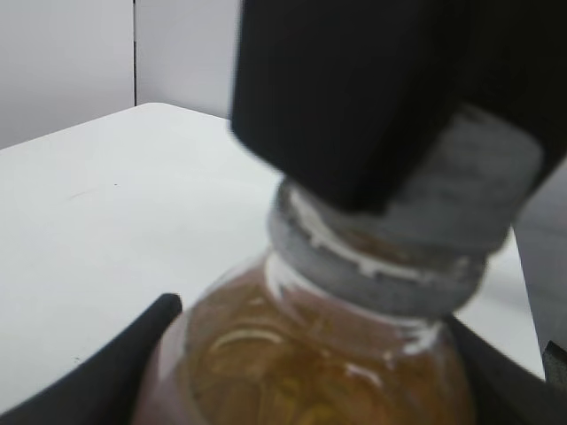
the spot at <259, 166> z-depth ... 22.9in
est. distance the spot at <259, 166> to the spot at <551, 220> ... 16.2in
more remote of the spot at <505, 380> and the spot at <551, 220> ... The spot at <551, 220>
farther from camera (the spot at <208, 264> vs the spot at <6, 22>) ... The spot at <6, 22>
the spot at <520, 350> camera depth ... 13.3in
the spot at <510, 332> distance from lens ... 14.0in
